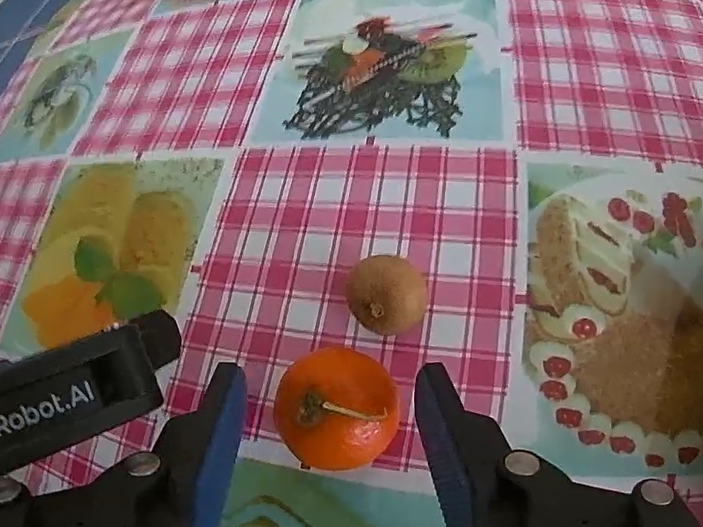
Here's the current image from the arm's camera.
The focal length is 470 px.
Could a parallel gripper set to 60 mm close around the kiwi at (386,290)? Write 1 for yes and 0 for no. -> 1
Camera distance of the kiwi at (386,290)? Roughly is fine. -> Around 143 mm.
